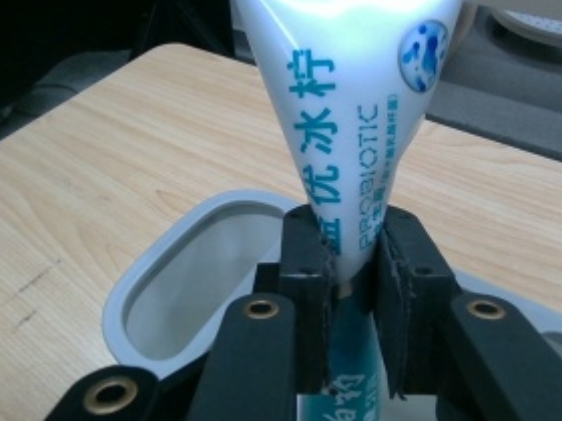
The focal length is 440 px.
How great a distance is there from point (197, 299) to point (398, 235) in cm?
11.2

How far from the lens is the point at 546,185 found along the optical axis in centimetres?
31.4

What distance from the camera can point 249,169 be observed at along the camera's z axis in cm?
34.5

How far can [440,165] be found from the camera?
335 mm

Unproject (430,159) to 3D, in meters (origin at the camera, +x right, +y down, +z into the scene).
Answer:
(0.119, -0.041, 0.340)

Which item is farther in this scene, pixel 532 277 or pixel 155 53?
pixel 155 53

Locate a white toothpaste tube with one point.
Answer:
(356, 101)

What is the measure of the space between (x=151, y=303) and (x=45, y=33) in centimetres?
145.3

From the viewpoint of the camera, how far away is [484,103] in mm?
1372

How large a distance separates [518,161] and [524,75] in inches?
54.44

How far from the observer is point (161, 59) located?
18.52 inches

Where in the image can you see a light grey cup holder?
(173,263)

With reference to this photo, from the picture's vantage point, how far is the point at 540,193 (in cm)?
31.0

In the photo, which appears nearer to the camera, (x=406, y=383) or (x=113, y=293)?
(x=406, y=383)

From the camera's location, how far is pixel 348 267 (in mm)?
91

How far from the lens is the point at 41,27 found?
4.293 ft

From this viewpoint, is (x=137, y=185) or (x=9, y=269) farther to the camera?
(x=137, y=185)

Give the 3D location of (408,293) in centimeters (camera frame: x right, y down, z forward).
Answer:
(2.2, 1.4, 7.4)

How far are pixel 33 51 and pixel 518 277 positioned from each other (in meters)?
1.472
